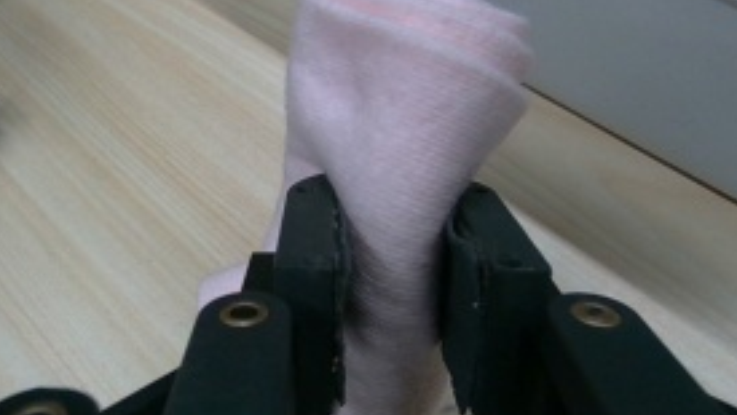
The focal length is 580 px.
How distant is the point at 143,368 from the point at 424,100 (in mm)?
145

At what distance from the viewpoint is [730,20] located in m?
0.132

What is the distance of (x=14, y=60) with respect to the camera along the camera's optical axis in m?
0.247

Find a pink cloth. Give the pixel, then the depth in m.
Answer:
(414, 95), 0.085 m

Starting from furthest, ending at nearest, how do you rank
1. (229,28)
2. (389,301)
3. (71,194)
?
1. (229,28)
2. (71,194)
3. (389,301)

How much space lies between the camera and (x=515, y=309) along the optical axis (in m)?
0.075

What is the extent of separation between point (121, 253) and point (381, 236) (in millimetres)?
145

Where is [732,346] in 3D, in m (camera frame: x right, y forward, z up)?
(0.104, 0.173, -0.040)

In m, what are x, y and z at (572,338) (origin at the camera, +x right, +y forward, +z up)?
(0.023, 0.067, -0.015)

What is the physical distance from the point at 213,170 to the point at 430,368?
5.55 inches

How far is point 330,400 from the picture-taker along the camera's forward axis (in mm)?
80

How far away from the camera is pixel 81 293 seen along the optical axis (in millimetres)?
198

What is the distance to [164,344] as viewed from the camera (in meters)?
0.188

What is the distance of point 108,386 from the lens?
0.183 m

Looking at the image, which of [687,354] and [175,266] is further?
[175,266]

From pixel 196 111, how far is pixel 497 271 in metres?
0.179

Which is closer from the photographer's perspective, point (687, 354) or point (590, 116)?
point (687, 354)

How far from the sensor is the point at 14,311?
0.647 ft
